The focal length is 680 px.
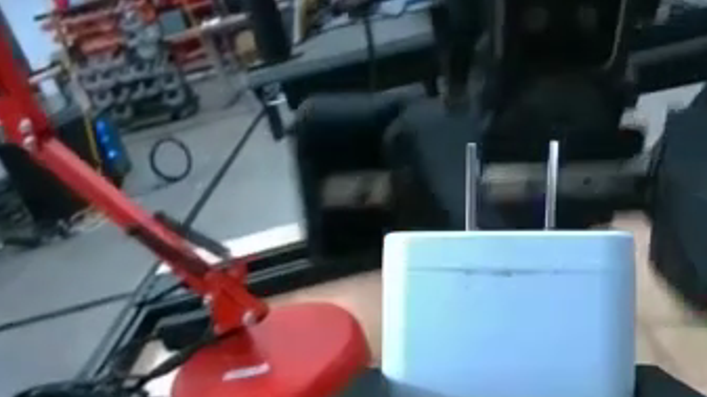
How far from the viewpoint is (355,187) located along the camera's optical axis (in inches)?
9.75

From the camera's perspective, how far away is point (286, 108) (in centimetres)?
106.2

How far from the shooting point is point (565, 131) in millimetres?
239

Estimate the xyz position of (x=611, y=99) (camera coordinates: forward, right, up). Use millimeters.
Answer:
(240, 94, 36)

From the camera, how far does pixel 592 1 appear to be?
0.744 feet

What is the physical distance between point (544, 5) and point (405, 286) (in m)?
0.161

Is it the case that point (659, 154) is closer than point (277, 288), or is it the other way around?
point (659, 154)

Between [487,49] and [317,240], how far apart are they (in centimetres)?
9.2

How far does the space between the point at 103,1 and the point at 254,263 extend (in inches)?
189.99

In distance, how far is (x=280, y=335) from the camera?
1.729 ft

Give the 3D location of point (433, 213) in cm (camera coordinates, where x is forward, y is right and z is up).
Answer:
(21.7, 2.6, -0.5)

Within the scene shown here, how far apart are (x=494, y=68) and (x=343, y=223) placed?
7.9cm

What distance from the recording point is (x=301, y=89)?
1028 millimetres

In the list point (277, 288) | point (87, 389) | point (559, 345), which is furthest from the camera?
point (277, 288)

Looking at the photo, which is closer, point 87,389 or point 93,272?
point 87,389

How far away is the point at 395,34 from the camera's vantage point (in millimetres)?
918

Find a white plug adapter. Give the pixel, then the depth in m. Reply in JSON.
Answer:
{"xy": [510, 379], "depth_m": 0.092}

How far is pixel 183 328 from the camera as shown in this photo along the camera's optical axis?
1.768ft
